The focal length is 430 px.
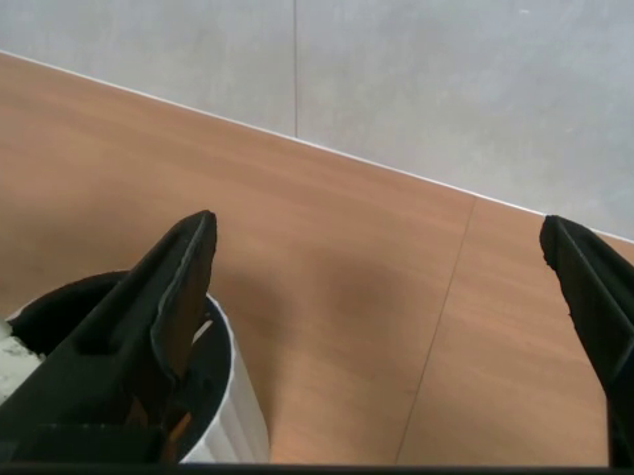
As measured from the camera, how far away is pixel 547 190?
1.996 feet

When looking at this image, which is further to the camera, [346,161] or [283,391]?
[346,161]

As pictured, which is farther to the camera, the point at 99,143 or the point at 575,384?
the point at 99,143

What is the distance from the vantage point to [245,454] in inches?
12.28

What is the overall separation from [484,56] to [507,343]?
0.352 m

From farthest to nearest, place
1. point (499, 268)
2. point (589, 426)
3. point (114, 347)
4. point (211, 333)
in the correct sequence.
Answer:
1. point (499, 268)
2. point (589, 426)
3. point (211, 333)
4. point (114, 347)

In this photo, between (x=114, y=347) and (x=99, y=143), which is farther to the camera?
(x=99, y=143)

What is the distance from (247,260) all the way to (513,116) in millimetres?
399

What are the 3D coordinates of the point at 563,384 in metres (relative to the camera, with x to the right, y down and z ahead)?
(0.263, 0.158, 0.440)

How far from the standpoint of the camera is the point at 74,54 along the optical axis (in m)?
0.848

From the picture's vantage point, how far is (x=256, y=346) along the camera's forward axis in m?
0.472

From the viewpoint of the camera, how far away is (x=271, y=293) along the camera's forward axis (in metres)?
0.520

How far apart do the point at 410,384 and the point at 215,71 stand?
0.577 metres

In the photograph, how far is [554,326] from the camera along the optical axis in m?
0.489

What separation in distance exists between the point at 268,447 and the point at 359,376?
0.372ft

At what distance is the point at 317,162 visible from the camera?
27.86 inches

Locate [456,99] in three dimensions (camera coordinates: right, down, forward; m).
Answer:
(0.191, -0.189, 0.575)

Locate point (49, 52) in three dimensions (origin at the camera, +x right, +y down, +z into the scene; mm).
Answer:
(-517, -361, 873)

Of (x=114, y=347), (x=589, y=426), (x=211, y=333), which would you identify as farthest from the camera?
(x=589, y=426)

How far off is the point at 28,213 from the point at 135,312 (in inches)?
25.57

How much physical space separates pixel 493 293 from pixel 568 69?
285 mm

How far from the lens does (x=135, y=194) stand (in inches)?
25.52

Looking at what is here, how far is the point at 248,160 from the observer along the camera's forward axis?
0.712m
